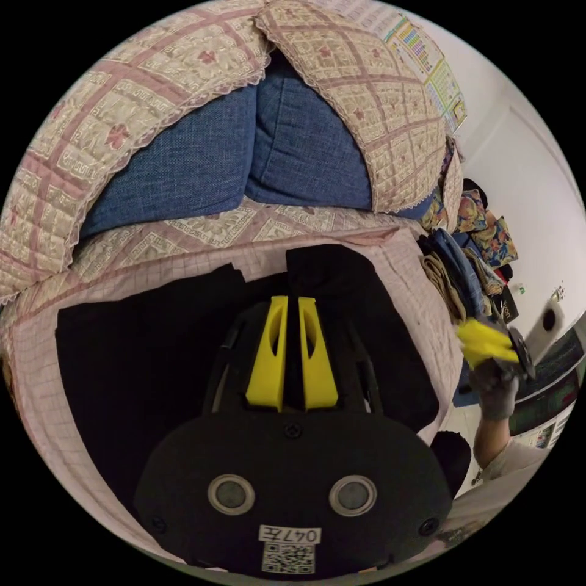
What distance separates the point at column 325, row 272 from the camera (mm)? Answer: 350 mm
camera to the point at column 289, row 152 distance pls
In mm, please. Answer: 376 mm
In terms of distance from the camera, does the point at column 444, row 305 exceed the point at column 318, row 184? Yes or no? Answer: yes
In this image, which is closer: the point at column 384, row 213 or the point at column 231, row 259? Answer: the point at column 231, row 259
